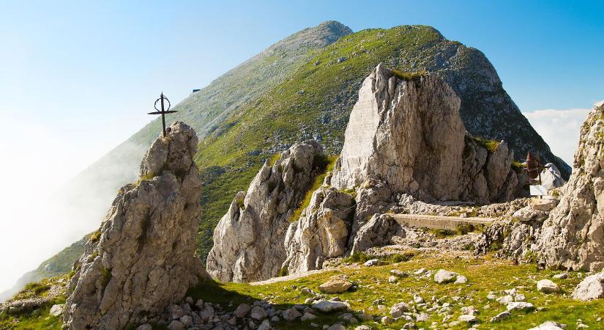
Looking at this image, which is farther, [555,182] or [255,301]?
[555,182]

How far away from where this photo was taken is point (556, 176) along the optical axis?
64.4 meters

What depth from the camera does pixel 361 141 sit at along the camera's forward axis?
4909cm

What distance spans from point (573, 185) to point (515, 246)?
5.55 metres

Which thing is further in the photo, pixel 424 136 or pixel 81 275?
pixel 424 136

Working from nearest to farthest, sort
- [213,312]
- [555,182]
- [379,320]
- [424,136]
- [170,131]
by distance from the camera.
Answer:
[379,320] < [213,312] < [170,131] < [424,136] < [555,182]

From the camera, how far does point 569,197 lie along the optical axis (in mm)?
22734

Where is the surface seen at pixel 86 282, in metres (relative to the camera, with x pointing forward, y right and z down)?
(21.08, -10.79, 5.89)

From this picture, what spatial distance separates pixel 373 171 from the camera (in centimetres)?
4612

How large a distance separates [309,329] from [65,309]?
1250cm

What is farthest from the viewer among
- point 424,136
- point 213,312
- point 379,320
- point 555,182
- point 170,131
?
point 555,182

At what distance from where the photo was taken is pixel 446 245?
32.8m

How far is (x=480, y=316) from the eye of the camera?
17156 millimetres

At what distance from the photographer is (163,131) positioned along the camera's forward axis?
26.7 metres

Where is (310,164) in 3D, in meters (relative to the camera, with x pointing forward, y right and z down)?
(58.88, 1.13, -0.05)

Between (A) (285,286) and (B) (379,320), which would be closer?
(B) (379,320)

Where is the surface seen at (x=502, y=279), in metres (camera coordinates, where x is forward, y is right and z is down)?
(22.14, 10.56, 6.03)

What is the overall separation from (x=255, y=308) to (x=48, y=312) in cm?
1221

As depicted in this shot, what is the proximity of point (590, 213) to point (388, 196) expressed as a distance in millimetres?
23173

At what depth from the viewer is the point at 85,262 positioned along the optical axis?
2244cm

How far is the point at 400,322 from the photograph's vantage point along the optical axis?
18.3 meters

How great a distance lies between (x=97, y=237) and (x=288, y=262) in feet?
79.8

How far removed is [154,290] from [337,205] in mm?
23327
